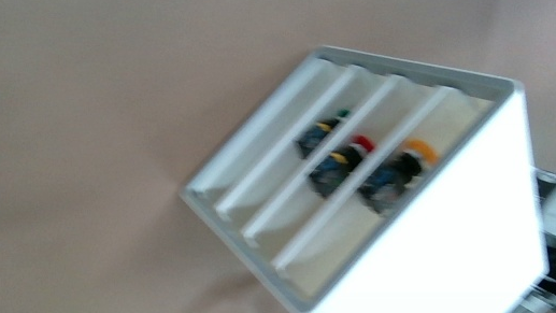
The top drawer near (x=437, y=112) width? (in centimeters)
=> approx. 28cm
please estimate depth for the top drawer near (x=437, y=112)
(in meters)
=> approx. 0.42m
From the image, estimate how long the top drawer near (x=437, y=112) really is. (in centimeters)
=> approx. 44cm
